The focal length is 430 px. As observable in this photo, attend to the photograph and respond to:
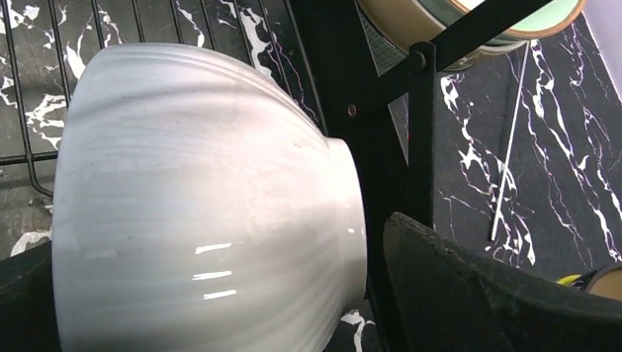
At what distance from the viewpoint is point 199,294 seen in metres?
0.081

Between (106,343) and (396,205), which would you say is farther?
(396,205)

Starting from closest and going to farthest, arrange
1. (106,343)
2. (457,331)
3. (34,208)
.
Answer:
(106,343)
(457,331)
(34,208)

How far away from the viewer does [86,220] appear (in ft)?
0.252

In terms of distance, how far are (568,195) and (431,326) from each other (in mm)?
313

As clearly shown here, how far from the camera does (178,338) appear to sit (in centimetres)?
8.0

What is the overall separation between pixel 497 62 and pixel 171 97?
34.3 centimetres

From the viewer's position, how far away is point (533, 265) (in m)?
0.324

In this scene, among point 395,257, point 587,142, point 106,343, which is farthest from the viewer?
point 587,142

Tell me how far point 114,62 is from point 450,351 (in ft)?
0.339

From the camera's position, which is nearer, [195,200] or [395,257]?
[195,200]

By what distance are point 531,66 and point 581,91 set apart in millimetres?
72

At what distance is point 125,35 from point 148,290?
173mm

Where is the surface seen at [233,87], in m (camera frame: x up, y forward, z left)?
(0.022, 0.104, 0.019)

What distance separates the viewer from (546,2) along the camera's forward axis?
13.2 centimetres

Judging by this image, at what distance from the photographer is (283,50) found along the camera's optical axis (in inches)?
10.15

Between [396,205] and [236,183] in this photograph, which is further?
[396,205]

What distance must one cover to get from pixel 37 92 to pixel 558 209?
0.370 m

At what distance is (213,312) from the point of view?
0.083 m

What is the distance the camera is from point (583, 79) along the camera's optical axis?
43.9cm

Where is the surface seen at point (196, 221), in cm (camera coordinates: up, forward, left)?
(-0.9, 8.3, 2.3)

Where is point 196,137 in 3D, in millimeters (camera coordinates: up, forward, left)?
(8, 90, 25)

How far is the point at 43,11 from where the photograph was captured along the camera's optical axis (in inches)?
7.42
